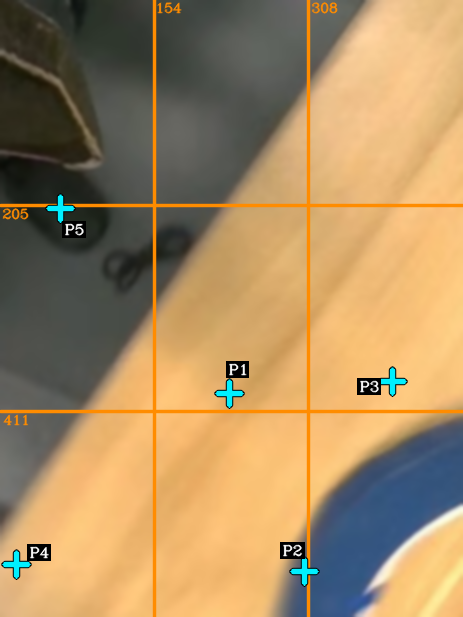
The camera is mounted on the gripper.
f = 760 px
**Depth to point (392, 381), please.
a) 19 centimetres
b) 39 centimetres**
a) 19 centimetres

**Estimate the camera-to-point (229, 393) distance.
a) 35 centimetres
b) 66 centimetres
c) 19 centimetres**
c) 19 centimetres

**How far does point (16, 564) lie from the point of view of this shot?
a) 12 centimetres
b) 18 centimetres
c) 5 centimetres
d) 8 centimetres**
b) 18 centimetres

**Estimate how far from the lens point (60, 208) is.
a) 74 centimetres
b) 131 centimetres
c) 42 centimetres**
a) 74 centimetres

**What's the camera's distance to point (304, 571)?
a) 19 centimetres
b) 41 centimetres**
a) 19 centimetres

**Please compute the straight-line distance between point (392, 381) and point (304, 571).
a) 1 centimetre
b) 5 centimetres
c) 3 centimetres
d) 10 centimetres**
b) 5 centimetres

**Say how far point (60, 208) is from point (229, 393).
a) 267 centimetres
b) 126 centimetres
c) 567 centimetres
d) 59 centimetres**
d) 59 centimetres

